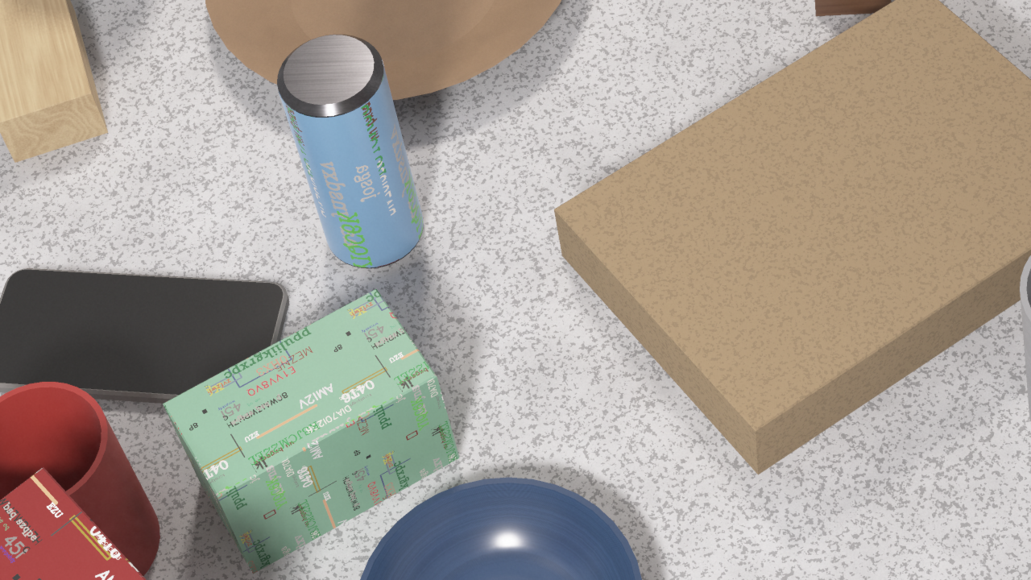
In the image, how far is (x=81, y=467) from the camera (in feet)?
3.536

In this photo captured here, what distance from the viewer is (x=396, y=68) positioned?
1.226 m

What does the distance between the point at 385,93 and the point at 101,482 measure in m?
0.234

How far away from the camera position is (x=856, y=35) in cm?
115.2

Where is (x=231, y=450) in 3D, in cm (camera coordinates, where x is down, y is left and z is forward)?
(7.5, 13.2, 100.8)

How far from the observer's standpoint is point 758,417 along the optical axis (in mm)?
1023

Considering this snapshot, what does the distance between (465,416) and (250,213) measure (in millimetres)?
184

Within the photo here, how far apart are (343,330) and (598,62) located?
26.6 centimetres

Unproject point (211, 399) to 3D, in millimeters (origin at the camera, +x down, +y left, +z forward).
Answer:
(52, 144, 1026)

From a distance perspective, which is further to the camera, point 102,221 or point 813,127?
point 102,221

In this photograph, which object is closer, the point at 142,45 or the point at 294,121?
the point at 294,121

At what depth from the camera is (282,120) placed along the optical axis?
122.3 centimetres

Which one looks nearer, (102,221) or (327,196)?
(327,196)

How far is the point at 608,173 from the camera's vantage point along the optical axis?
3.847ft

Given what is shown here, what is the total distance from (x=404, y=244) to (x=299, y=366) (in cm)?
13.6

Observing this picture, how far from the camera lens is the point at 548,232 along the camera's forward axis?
3.787 ft

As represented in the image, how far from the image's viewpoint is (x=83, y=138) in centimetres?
123.0
